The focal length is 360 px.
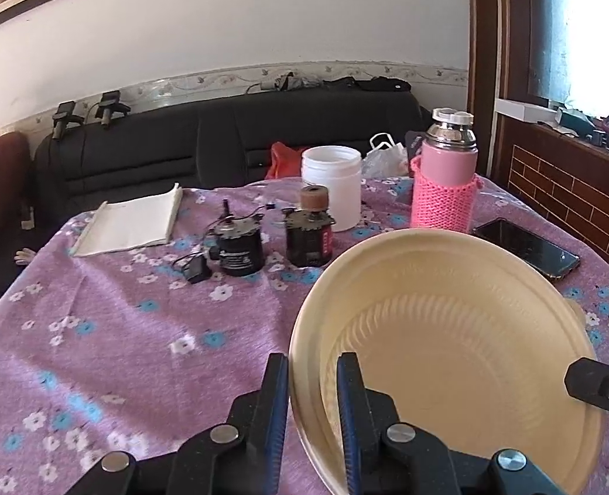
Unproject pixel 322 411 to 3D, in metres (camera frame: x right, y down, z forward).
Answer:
(0.006, 0.053, 0.107)

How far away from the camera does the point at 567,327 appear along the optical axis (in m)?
0.141

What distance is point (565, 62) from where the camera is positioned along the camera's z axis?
1.027 metres

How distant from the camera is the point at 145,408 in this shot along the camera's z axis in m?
0.254

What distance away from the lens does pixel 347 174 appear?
472 mm

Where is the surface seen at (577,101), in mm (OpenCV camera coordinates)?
(1043, -590, 1013)

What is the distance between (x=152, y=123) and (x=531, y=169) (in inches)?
59.12

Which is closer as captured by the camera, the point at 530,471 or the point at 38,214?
the point at 530,471

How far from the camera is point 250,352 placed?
307mm

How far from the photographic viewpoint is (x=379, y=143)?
1.464 m

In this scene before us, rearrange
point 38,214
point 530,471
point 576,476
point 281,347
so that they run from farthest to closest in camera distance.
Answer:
point 38,214
point 281,347
point 576,476
point 530,471

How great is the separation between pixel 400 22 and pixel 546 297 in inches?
70.32

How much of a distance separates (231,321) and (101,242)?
31.8cm

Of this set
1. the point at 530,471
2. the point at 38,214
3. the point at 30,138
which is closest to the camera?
the point at 530,471

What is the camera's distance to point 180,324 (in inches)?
13.55

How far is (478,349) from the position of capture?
6.48 inches

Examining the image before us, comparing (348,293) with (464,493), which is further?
(348,293)

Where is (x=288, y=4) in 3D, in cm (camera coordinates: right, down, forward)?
(-7.9, -111.5, 138.2)

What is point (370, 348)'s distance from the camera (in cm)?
16.4

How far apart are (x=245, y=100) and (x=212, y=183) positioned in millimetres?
392

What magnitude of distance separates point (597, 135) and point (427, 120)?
0.808 meters

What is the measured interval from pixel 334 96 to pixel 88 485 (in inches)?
61.37

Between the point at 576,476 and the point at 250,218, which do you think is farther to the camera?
the point at 250,218
